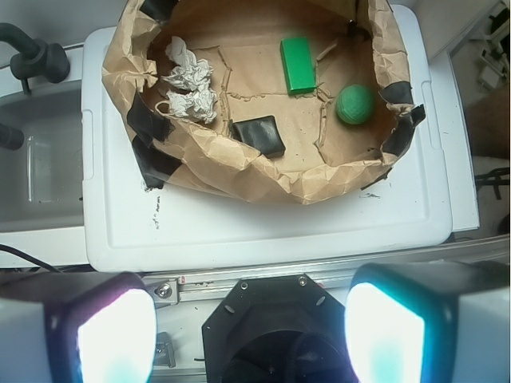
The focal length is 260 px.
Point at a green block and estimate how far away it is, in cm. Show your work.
Location: (297, 65)
Edge pixels: (294, 37), (303, 93)
Apparent size = √((303 - 294)² + (93 - 37)²) = 57 px
Real size ≈ 6.5 cm
Depth = focal length · real size / apparent size = 260 · 6.5 / 57 = 29.6 cm
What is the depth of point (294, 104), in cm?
29.2
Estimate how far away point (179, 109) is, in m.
0.277
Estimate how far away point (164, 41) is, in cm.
28.7
